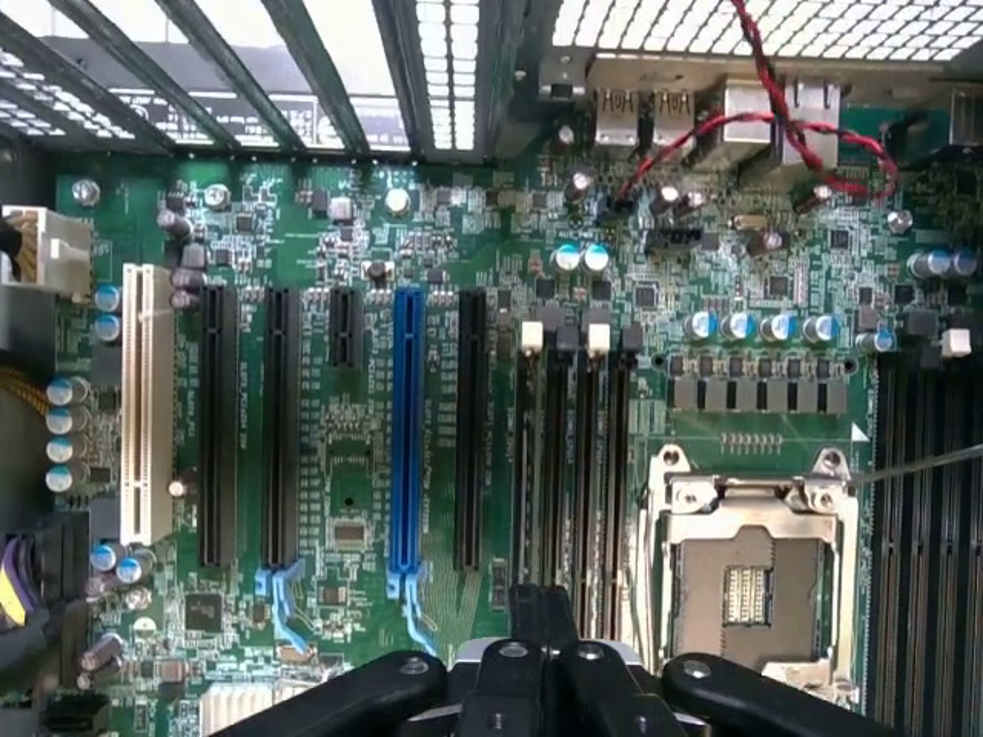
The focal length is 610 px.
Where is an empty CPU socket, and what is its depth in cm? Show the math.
Pixel: (753, 578)
Endpoints: (656, 564), (855, 572)
Span in pixels = sqrt((855 - 656)**2 + (572 - 564)**2) = 199 px
Real span ~ 7.1 cm
Distance = focal length * real span / span in pixels = 610 * 7.1 / 199 = 21.8 cm
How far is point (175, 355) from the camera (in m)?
0.196
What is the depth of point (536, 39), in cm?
15.9
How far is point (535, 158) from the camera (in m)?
0.201
